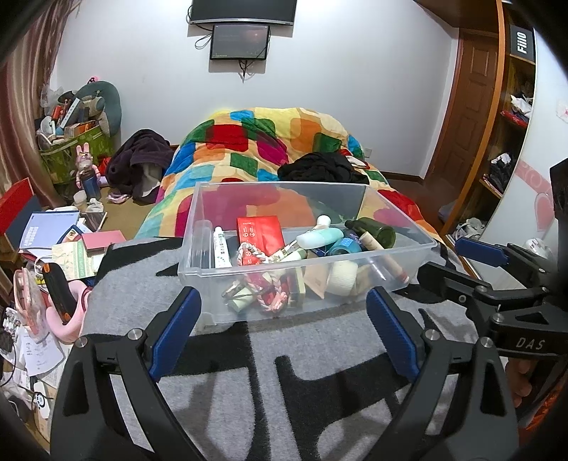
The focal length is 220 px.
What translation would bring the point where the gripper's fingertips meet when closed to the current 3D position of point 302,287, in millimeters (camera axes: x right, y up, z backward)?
(16, -14, -45)

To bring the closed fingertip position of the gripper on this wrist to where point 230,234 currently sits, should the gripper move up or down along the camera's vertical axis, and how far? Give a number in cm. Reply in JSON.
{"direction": "up", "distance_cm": 2.7}

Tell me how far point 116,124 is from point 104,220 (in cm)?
105.2

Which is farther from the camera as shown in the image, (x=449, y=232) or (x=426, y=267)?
(x=449, y=232)

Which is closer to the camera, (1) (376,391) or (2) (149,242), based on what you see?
(1) (376,391)

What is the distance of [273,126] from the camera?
815mm

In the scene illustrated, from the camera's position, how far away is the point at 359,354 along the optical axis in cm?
16.6

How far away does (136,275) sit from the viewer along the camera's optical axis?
0.208m

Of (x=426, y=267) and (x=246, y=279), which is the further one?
(x=246, y=279)

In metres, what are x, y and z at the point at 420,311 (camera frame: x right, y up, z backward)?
(0.162, -0.099, -0.208)

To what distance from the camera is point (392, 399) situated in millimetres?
123

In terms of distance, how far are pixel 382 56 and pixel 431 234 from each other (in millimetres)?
1720

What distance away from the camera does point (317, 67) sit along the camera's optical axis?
1.338m

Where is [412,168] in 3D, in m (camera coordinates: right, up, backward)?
(1.509, 0.703, -2.176)

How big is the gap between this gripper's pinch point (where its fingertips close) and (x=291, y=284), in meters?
0.041

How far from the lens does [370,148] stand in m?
1.922

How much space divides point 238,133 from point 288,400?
807 mm

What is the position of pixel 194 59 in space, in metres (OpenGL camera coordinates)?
(-0.643, 1.222, -1.114)

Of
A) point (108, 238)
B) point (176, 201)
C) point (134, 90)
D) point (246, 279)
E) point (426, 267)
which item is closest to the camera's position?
point (426, 267)

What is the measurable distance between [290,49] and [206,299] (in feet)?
5.720

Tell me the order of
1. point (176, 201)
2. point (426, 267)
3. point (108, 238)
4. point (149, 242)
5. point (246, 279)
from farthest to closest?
point (108, 238) → point (176, 201) → point (149, 242) → point (246, 279) → point (426, 267)

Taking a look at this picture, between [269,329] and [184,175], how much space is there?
0.597 m

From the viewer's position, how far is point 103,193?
2.563 feet

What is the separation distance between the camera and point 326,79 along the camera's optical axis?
4.646 ft

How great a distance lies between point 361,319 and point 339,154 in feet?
2.614

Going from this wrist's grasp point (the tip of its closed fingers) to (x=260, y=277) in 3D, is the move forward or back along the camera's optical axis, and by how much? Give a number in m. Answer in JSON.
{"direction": "forward", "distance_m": 0.024}

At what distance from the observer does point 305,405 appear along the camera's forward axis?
12.5cm
